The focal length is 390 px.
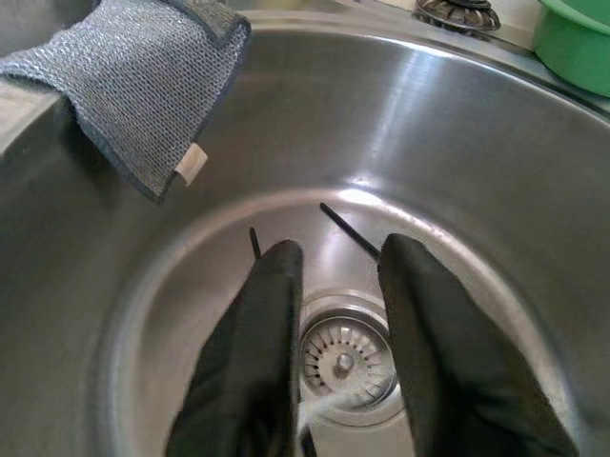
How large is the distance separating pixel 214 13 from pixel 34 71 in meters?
0.129

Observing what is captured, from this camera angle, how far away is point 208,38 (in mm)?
253

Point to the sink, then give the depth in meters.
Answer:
[458,123], 0.320 meters

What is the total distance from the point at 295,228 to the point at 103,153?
219 mm

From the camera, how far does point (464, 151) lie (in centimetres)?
33.0

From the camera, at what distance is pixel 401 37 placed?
12.37 inches

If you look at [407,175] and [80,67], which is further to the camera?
[407,175]

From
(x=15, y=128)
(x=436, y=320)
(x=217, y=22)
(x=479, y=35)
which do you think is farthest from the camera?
(x=479, y=35)

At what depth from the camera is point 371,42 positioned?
0.309m

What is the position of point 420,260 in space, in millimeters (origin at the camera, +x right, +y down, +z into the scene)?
(24, 8, 81)

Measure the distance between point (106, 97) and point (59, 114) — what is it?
0.026 metres

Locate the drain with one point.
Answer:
(341, 362)

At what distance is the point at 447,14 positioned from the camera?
1.103 feet

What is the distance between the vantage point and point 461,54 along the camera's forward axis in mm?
308

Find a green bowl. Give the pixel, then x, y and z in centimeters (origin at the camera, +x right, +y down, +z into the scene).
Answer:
(577, 43), at (18.6, -12.3, 26.4)

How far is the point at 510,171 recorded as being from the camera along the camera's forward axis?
0.317m

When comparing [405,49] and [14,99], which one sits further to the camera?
[405,49]

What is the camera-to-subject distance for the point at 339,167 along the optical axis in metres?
0.374

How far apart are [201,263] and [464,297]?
0.320m

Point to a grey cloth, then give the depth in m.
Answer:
(143, 85), 0.218 m

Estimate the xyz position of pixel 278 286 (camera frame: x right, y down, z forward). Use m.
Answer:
(-0.005, 0.012, 0.074)
